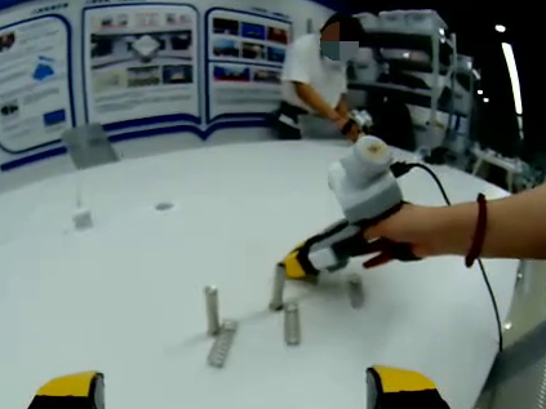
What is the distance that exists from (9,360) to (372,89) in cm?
307.9

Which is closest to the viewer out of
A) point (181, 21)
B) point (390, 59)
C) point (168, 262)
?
point (168, 262)

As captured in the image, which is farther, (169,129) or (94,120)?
(169,129)

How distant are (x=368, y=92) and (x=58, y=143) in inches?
118.06

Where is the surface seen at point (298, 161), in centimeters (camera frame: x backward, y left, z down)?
(-98.7, -9.5, -15.5)

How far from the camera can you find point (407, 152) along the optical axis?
165.8cm

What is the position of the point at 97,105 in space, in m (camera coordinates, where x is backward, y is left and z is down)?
(-1.682, 1.283, -0.819)

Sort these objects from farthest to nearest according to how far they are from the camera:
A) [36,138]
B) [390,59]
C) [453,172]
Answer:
[390,59]
[36,138]
[453,172]

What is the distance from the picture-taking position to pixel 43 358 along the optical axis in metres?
0.171

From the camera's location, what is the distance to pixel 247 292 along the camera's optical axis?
31.7 cm

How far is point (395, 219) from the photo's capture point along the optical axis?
9.93 inches

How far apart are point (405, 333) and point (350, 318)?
0.071m

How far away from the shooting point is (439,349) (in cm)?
23.8

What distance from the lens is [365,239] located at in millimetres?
272

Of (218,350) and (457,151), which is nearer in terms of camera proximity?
(218,350)

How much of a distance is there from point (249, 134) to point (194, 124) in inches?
23.35

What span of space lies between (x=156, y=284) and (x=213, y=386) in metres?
0.166

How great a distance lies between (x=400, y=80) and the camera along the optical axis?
2.099 m

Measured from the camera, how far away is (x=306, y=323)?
276 mm

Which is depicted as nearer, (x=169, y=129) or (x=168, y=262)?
(x=168, y=262)

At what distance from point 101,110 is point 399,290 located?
7.185 ft

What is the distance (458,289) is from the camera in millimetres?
341

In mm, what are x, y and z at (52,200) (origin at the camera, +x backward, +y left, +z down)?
(-569, 592, -34)
